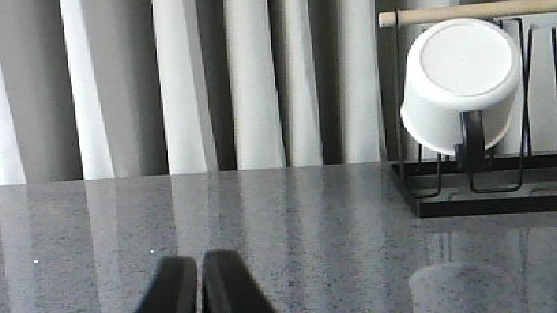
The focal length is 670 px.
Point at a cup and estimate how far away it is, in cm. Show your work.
Location: (465, 61)
Endpoints: (443, 154), (474, 20)
Apparent size = √((474 − 443)² + (154 − 20)²) = 138 px
Physical size ≈ 11.9 cm
Distance = focal length × physical size ÷ apparent size = 670 × 11.9 ÷ 138 = 57.8 cm
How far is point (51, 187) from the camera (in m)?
0.811
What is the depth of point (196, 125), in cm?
80.8
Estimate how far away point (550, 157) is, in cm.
68.5
